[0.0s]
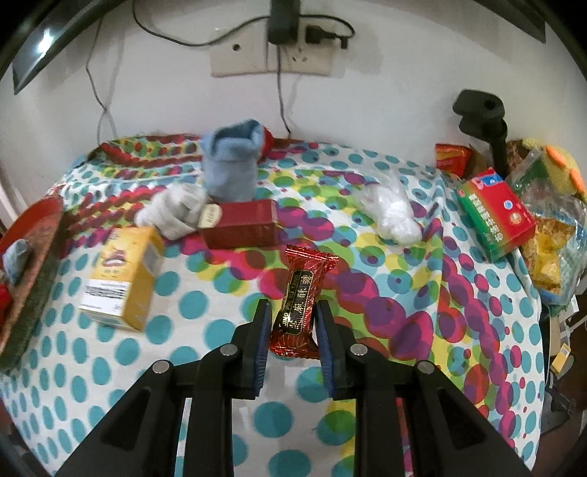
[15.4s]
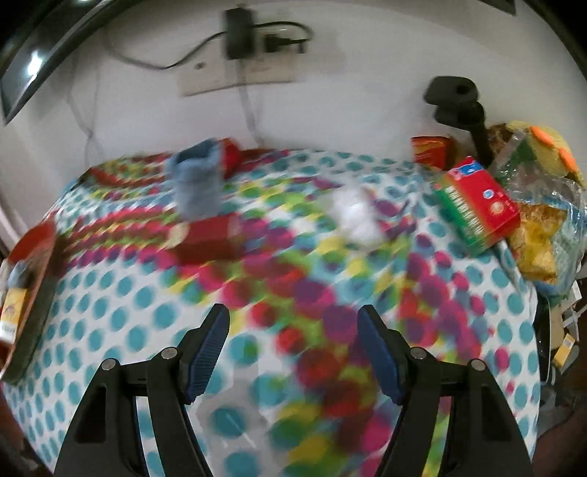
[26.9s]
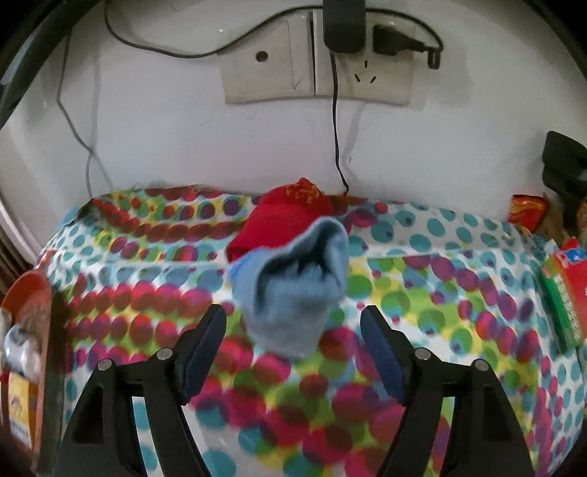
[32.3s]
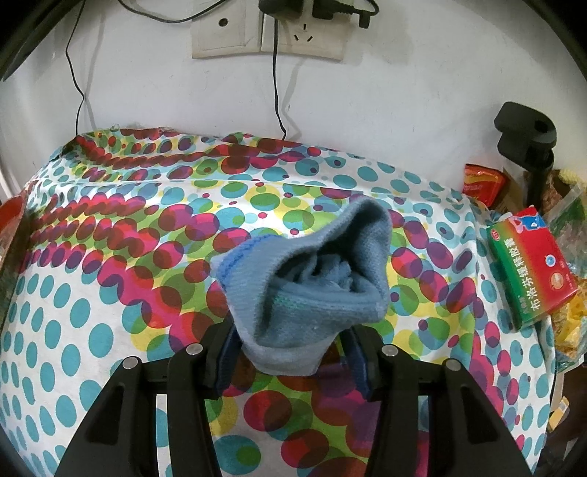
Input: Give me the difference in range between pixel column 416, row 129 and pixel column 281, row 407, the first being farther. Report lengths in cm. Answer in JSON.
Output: {"estimate_cm": 11.5}
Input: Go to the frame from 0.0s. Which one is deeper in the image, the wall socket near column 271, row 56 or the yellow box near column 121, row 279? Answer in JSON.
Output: {"estimate": "wall socket"}
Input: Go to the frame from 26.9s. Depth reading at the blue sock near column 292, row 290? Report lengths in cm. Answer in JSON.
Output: {"estimate_cm": 9.0}
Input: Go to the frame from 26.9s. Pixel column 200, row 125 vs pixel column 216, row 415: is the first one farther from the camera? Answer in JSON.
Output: {"estimate": true}
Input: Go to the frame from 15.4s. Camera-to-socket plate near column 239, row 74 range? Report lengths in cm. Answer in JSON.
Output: {"estimate_cm": 23.3}
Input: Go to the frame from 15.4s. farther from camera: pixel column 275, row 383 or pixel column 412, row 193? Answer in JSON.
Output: {"estimate": "pixel column 412, row 193"}
